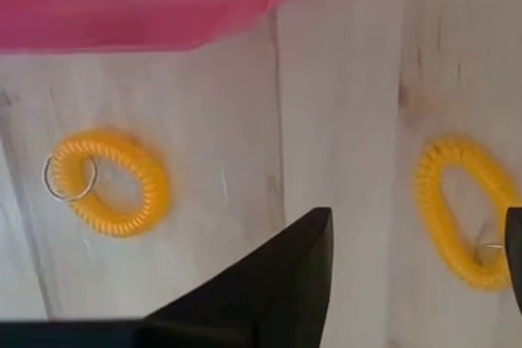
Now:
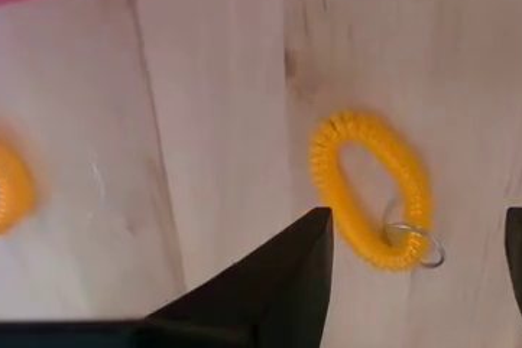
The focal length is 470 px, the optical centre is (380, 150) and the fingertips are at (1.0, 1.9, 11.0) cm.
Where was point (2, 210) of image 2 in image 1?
[145, 212]
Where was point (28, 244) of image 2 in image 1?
[158, 245]
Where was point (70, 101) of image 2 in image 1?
[212, 120]
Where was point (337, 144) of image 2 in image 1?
[441, 167]
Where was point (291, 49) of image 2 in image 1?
[405, 84]
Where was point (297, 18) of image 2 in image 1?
[412, 57]
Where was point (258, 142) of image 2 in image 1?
[368, 163]
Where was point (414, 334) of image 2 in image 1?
out of view
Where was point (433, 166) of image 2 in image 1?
out of view
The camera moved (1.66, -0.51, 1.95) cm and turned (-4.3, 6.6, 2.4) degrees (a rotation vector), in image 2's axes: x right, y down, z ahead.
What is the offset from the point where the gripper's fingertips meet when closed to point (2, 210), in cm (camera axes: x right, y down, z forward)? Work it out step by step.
In image 1: (145, 212)
Lens distortion: small
With the camera's turn undone = (145, 212) rotated by (4.3, -6.6, -2.4) degrees = (77, 191)
Parallax in x = 77 - 2 = 75 px
Pixels from centre = 77 - 380 = -303 px
Depth = (focal length * move right - pixels from centre * move ahead) / parallax = (470 * 1.66 - (-303) * 1.95) / 75 = (780.2 - (-590.85)) / 75 = 1371.05 / 75 = 18.3 cm
Right of the camera: about -14.9 cm
Down from the camera: about 2.4 cm
From the fingertips = (right, down, depth) - fingertips = (-14.9, 2.4, 18.3) - (1.0, 1.9, 11.0) = (-15.9, 0.5, 7.3) cm
Between the fingers? no
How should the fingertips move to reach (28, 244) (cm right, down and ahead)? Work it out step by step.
In image 1: (158, 245)
Lens distortion: small
With the camera's turn undone = (158, 245) rotated by (4.3, -6.6, -2.4) degrees = (95, 224)
Parallax in x = 95 - 28 = 67 px
Pixels from centre = 95 - 380 = -285 px
Depth = (focal length * move right - pixels from centre * move ahead) / parallax = (470 * 1.66 - (-285) * 1.95) / 67 = (780.2 - (-555.75)) / 67 = 1335.95 / 67 = 19.9 cm
Right of the camera: about -15.1 cm
Down from the camera: about 4.1 cm
From the fingertips = (right, down, depth) - fingertips = (-15.1, 4.1, 19.9) - (1.0, 1.9, 11.0) = (-16.1, 2.2, 8.9) cm
Between the fingers? no
